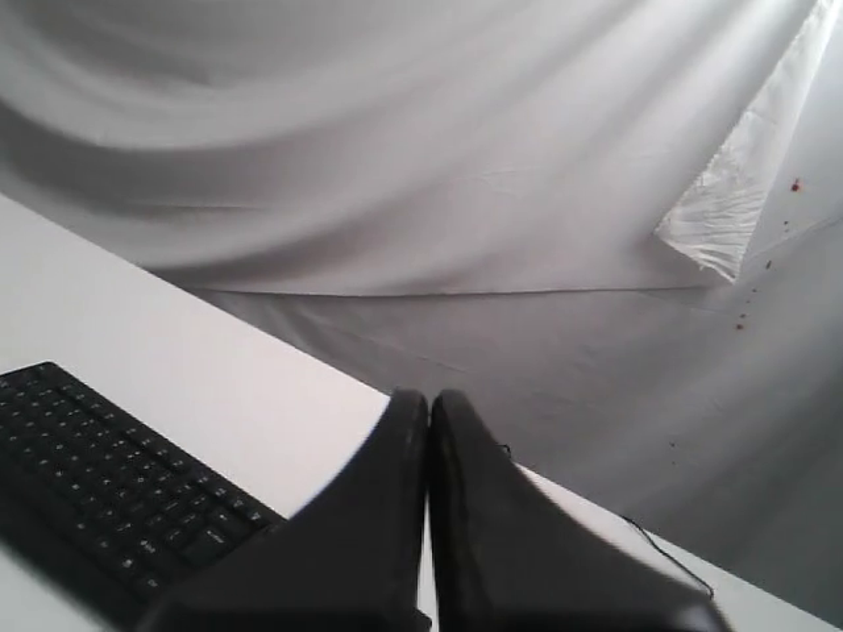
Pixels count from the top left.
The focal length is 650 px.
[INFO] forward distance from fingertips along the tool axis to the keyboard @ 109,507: 29.1 centimetres
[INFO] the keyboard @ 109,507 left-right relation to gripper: left
